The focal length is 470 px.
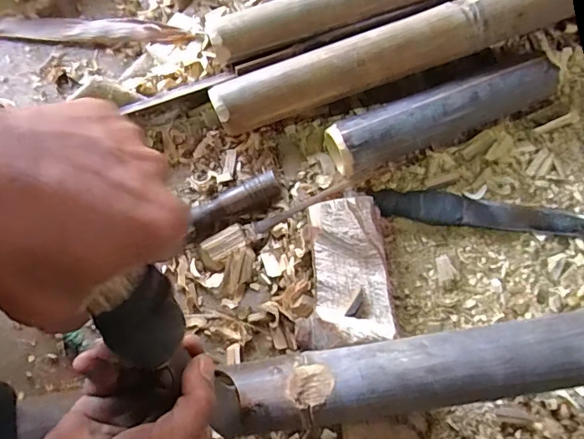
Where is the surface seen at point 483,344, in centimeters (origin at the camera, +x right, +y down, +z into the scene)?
(15.3, 10.0, 37.5)

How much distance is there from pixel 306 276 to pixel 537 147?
29.8cm

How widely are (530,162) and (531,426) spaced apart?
27.3 centimetres

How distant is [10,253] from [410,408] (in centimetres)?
32.0

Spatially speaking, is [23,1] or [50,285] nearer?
[50,285]

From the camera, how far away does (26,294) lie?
0.623ft

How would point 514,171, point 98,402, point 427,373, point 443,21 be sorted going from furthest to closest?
point 514,171
point 443,21
point 427,373
point 98,402

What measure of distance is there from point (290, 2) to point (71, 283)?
39.0 centimetres

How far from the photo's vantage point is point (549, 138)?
1.721ft

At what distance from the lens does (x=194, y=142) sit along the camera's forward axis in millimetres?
512

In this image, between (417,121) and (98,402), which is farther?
(417,121)

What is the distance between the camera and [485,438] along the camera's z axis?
1.496 feet

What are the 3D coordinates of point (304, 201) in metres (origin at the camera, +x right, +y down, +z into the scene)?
(0.013, -0.019, 0.490)

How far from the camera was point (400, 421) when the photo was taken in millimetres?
402

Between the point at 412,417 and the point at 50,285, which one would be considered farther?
the point at 412,417

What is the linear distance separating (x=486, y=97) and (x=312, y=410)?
35.0cm

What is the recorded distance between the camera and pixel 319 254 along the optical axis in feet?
1.484

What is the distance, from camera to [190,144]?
512mm

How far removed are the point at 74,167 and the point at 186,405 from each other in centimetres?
15.4

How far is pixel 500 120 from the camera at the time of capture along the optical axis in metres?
0.522

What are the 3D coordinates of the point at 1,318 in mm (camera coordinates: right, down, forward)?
(-297, 101, 479)

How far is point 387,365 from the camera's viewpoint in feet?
1.232

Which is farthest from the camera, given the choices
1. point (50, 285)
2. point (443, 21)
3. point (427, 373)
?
point (443, 21)
